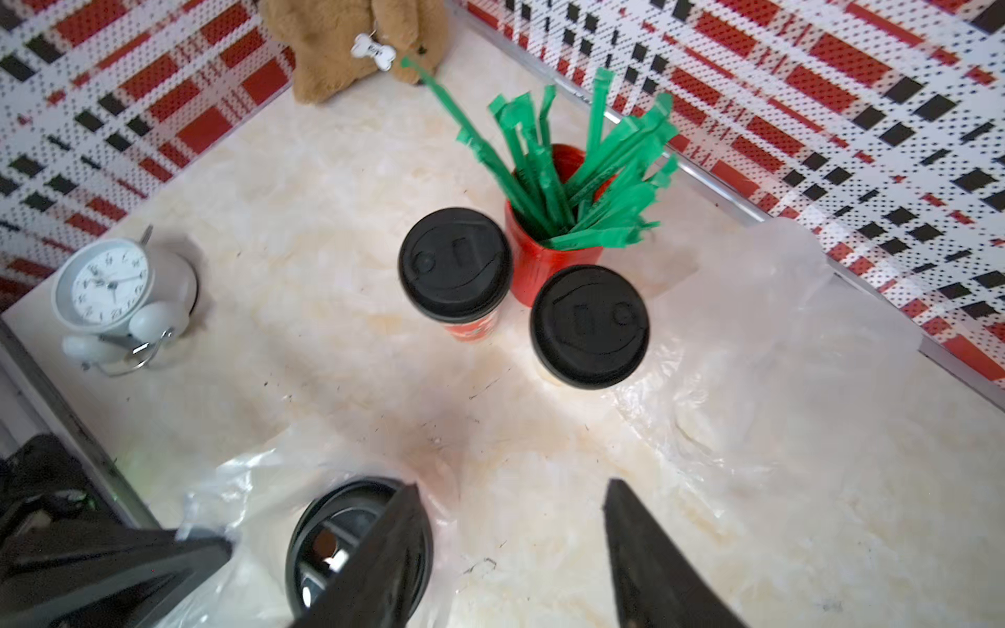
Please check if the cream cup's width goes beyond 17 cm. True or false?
false
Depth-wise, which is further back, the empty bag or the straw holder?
My answer is the empty bag.
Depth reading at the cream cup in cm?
25 cm or so.
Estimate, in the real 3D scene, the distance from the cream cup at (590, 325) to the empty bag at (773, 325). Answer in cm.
The distance is about 33 cm.
